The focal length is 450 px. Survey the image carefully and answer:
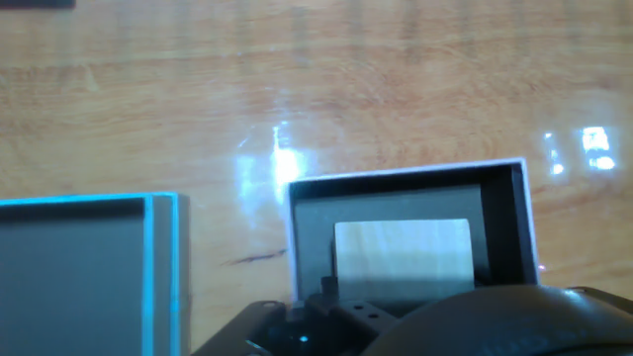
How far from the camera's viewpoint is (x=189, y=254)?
13.10 inches

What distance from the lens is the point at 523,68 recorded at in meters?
0.365

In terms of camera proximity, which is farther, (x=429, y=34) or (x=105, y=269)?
(x=429, y=34)

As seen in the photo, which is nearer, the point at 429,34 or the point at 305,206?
the point at 305,206

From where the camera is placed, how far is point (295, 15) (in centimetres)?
35.9

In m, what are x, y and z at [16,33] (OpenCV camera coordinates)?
(-0.236, -0.113, 0.345)

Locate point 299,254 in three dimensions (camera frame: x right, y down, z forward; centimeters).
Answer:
(-1.7, 5.6, 33.1)

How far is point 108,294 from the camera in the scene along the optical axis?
0.321m

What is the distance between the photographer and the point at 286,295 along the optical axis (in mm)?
334

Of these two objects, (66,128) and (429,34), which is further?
(429,34)

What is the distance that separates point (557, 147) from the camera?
359 millimetres

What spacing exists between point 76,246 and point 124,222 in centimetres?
3.7

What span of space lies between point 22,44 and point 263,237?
0.238 metres

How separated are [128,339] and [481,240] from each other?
266 millimetres

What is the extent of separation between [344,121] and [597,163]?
0.205 metres

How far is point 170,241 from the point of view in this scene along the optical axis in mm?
294

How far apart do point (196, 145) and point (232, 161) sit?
3.0cm

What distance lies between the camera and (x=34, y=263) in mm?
320

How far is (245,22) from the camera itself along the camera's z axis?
0.356 metres

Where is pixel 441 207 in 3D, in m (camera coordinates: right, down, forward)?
(0.090, 0.021, 0.339)

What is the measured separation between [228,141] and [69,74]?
0.131 m
